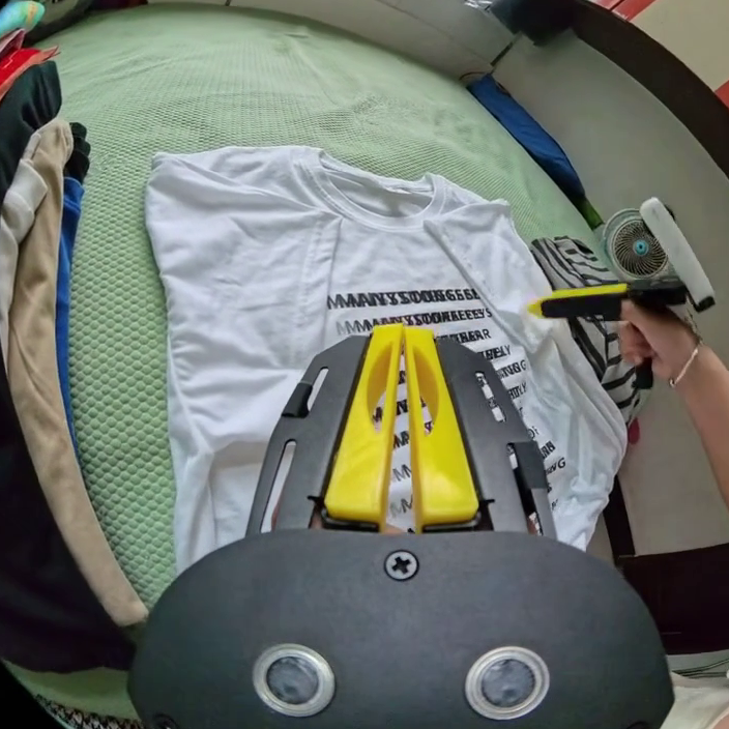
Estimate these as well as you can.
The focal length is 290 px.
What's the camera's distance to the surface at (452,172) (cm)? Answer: around 43.2 cm
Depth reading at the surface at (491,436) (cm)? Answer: around 7.6 cm
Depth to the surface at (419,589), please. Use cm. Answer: around 4.5 cm
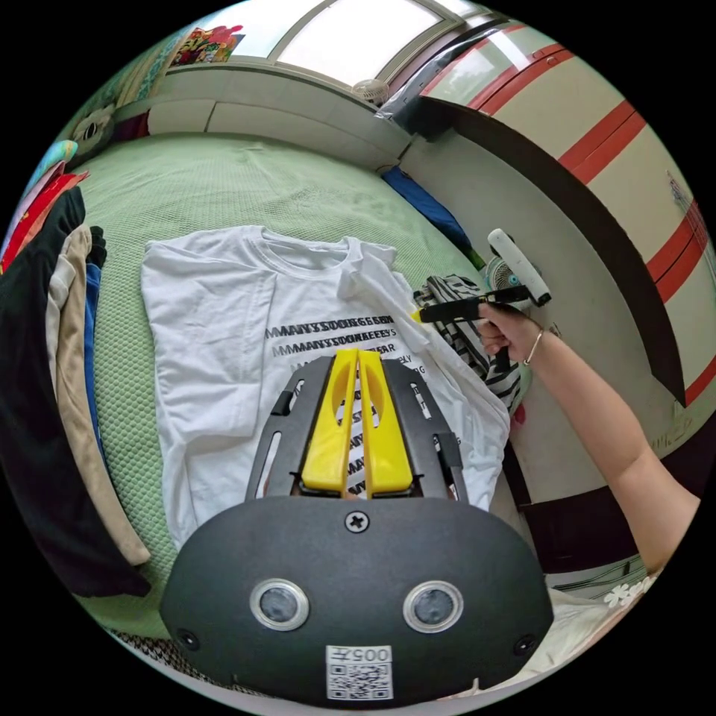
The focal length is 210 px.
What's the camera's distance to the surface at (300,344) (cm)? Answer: around 24.9 cm
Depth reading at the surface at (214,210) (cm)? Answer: around 26.3 cm
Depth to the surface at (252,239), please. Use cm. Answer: around 26.2 cm
